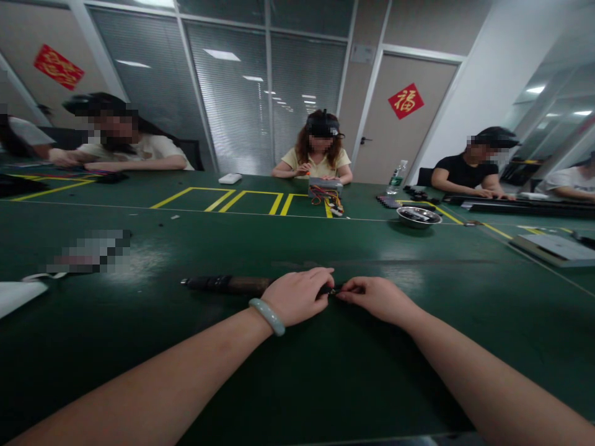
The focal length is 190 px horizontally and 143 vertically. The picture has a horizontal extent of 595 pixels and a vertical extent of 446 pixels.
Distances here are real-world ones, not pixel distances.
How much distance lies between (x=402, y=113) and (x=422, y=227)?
2509mm

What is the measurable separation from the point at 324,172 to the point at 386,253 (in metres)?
0.916

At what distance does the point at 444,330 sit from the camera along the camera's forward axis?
23.2cm

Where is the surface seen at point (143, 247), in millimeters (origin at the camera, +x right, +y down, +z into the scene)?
(-375, 81, 534)

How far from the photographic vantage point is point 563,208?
80.8cm

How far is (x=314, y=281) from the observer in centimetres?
31.6

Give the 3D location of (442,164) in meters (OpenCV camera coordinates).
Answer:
(1.046, -0.563, 1.237)

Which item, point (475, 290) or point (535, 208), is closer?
point (475, 290)

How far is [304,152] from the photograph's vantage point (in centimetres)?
115.5

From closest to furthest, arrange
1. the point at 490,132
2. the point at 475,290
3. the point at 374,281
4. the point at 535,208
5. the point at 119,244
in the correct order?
1. the point at 374,281
2. the point at 475,290
3. the point at 119,244
4. the point at 535,208
5. the point at 490,132

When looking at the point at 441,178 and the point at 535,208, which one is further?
the point at 441,178

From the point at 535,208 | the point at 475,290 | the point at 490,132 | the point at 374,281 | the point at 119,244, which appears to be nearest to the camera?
the point at 374,281

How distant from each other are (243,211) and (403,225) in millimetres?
586

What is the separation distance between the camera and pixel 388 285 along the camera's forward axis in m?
0.305

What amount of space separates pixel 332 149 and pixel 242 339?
1156 mm

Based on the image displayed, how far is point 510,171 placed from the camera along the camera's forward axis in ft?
16.202

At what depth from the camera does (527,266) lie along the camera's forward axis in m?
0.452

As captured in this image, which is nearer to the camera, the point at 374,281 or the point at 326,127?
the point at 374,281

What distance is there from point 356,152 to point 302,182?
1922 mm

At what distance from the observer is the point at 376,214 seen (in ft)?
2.409

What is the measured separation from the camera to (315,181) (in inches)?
35.88

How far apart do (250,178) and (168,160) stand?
0.450m

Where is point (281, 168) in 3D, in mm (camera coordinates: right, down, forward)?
(-95, -473, 1265)
